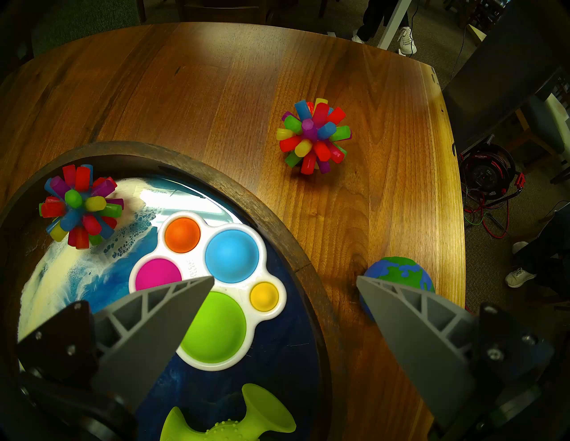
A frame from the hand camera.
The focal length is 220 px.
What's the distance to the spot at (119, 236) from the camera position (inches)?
Somewhere near 7.6in.
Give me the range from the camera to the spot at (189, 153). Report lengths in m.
0.236m, roughly.
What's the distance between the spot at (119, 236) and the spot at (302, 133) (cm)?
Looks like 20.1cm.
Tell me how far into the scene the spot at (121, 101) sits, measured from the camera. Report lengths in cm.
Its depth is about 24.7cm.
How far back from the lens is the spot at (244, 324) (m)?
Approximately 0.178m.
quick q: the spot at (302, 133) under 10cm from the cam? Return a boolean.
False
